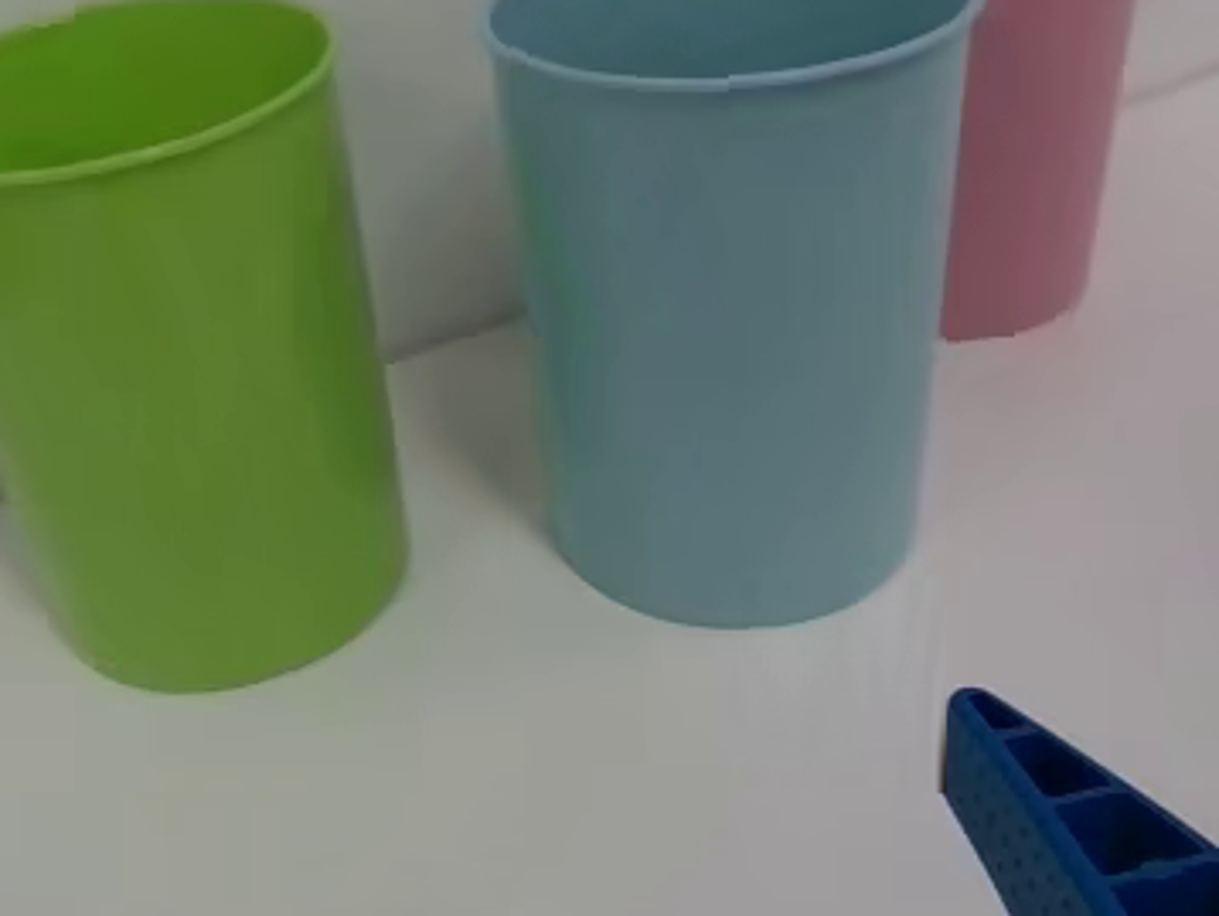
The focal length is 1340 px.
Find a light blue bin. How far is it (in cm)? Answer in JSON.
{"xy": [733, 277], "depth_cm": 42.2}
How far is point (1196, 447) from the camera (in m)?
0.558
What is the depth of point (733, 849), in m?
0.428
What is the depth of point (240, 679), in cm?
51.4
